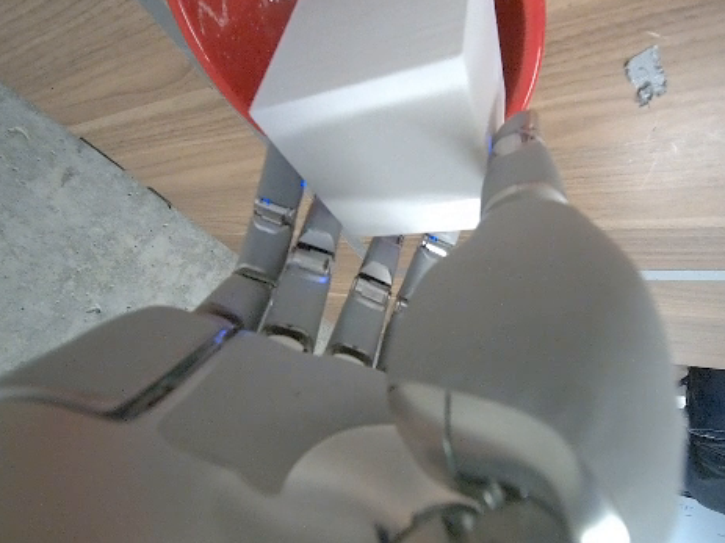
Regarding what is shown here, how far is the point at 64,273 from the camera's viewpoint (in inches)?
14.81

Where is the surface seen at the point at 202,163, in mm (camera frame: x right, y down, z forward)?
(-153, -98, 367)

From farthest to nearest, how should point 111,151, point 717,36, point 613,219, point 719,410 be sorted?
point 719,410
point 111,151
point 613,219
point 717,36

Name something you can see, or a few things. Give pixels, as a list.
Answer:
- white cube (382, 102)
- red bowl (519, 32)

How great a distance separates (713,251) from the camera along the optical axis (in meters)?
0.254

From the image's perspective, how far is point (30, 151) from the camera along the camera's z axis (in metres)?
0.354

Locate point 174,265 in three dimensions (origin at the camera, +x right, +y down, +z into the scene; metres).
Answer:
(-0.224, -0.007, 0.462)

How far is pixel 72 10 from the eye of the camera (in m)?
0.257

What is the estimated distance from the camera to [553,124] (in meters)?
0.210

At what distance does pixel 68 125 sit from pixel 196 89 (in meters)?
0.181

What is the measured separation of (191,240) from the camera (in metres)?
0.478

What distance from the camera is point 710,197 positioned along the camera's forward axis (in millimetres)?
215

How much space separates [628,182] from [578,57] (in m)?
0.104

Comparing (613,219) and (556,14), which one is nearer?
(556,14)

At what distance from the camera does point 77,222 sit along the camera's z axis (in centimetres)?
38.2

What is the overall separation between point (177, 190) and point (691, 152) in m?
0.475

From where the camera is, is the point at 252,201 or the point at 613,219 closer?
the point at 613,219

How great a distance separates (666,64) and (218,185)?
386 mm
